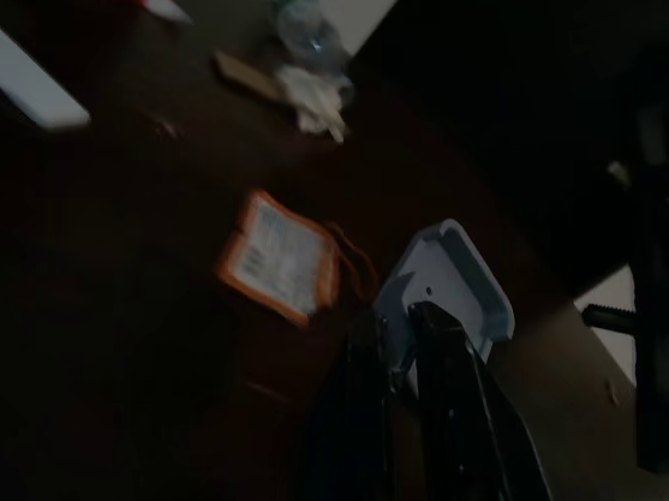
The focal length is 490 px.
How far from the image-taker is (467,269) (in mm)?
159

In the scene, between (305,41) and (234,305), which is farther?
(305,41)

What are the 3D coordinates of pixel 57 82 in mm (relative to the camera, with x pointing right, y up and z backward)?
(-157, 95, -279)

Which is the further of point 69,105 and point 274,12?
point 274,12

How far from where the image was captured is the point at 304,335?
27.6 cm

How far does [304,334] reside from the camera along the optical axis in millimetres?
277

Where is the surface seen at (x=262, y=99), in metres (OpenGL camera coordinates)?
(-0.067, 0.142, -0.461)

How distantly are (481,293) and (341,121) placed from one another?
1.363 feet

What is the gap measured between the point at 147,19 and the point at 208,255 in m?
0.255

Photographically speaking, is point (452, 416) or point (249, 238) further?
point (249, 238)

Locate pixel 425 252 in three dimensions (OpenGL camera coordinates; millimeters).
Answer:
(28, -1, -150)

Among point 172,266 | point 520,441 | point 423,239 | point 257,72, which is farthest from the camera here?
point 257,72

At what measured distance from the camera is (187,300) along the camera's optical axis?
23.6cm

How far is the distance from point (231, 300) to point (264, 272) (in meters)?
0.039

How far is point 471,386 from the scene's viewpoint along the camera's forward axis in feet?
0.249

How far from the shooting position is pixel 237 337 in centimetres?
24.2

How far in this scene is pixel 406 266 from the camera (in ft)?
0.458

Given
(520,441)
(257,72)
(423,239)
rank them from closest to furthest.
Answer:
1. (520,441)
2. (423,239)
3. (257,72)

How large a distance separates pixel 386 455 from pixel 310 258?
0.265 m

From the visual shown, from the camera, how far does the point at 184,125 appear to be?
0.340 meters

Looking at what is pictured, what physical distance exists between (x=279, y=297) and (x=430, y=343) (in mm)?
200

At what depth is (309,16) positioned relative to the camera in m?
0.534

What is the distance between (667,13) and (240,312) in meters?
0.961
